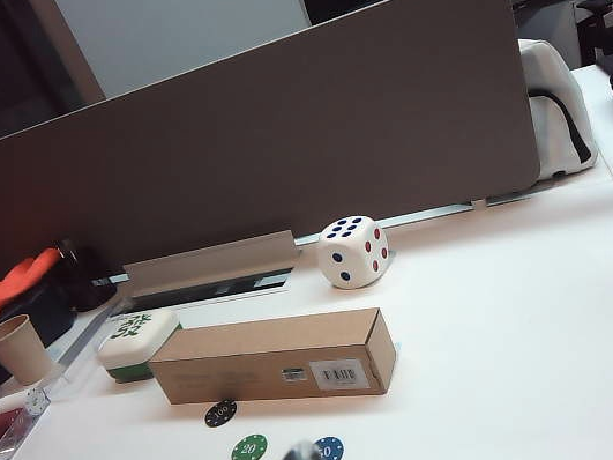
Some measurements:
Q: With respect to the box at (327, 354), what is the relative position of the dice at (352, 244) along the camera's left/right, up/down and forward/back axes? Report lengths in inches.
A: 1.0 right, 4.6 up and 7.0 forward
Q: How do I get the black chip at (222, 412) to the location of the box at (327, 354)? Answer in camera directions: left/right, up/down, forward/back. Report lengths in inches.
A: 5.0 right, 3.2 up and 2.6 back
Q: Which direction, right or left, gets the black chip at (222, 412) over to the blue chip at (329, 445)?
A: right
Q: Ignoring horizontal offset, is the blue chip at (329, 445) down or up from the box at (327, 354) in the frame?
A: down
